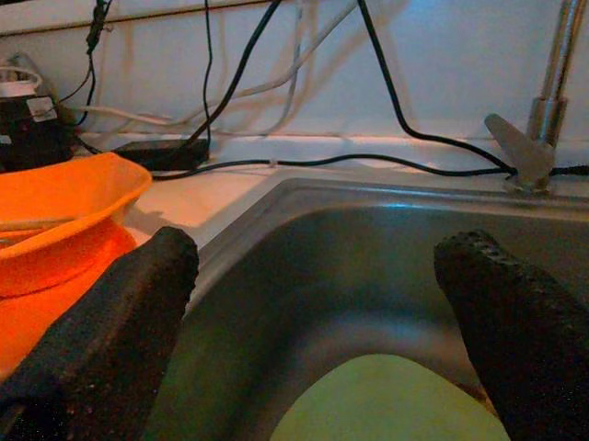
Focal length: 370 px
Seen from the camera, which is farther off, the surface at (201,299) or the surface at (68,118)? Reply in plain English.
Probably the surface at (68,118).
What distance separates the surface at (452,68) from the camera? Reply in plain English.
Maybe 38.1 centimeters.
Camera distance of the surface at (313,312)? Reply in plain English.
It's roughly 39.7 centimeters from the lens.
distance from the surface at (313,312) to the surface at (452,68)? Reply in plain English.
Roughly 29.4 centimeters.
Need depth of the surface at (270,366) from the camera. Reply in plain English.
That's 35.0 centimeters.
